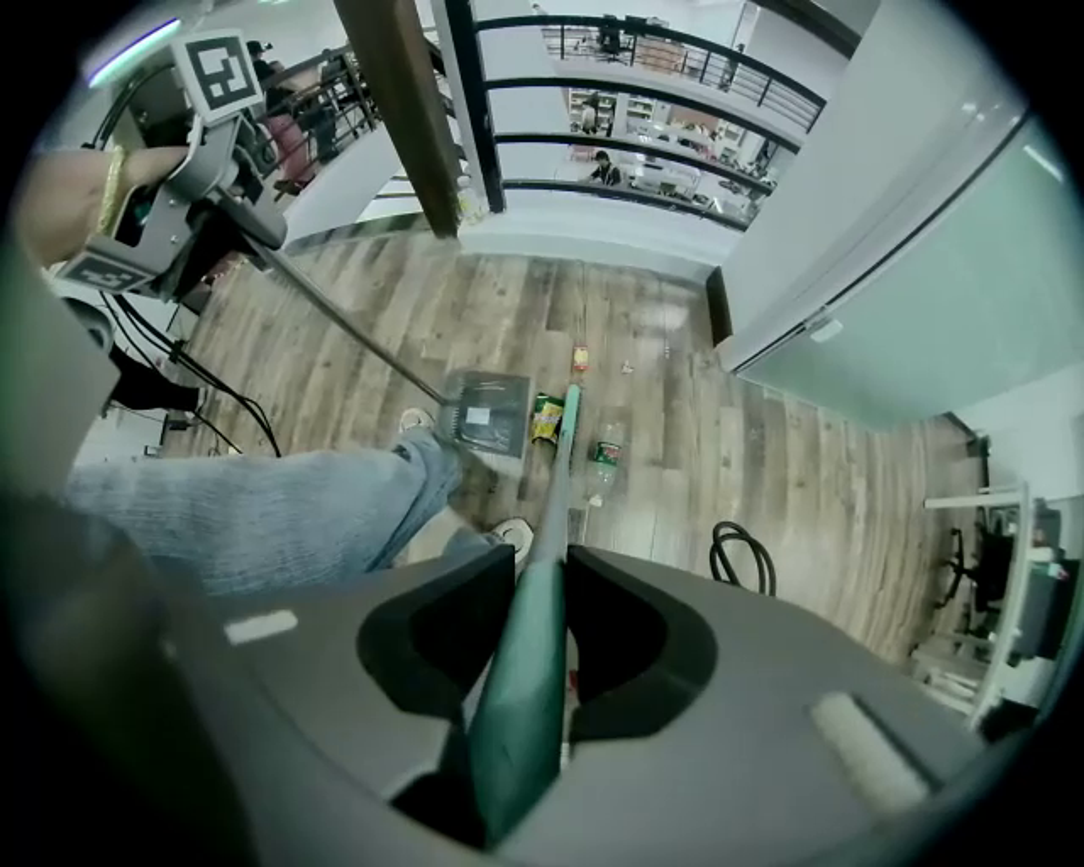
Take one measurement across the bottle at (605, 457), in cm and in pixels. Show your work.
Physical span ≈ 26.9 cm
Edges: (592, 505), (615, 422)
Apparent span = √((615 − 592)² + (505 − 422)²) = 86 px
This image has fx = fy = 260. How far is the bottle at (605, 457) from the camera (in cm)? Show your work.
Depth = focal length × physical span / apparent span = 260 × 26.9 / 86 = 81.3 cm
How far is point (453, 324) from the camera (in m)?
0.89
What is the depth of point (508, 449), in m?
0.79
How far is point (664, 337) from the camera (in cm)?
85.9
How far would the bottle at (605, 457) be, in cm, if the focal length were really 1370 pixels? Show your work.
Depth = focal length × physical span / apparent span = 1370 × 26.9 / 86 = 428.5 cm
